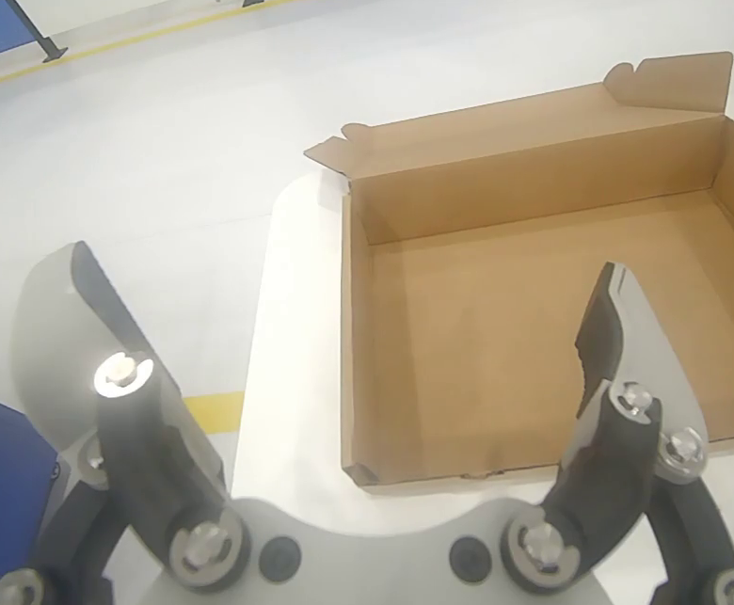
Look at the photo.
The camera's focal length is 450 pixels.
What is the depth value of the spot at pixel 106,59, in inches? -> About 106 inches
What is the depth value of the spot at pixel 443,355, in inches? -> About 13 inches
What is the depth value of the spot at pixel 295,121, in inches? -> About 72 inches
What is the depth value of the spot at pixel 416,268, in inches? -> About 15 inches
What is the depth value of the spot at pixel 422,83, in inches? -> About 70 inches
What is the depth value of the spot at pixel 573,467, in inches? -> About 3 inches
